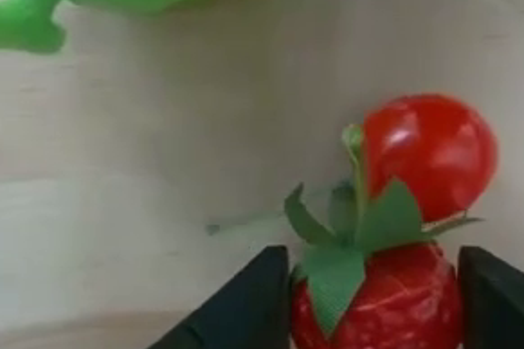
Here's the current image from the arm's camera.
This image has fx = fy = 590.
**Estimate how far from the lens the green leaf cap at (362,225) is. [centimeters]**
10

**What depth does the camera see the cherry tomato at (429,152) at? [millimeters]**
102

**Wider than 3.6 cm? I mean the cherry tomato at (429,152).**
Nope.

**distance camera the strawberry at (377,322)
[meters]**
0.09

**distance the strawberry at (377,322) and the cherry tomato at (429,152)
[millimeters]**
31

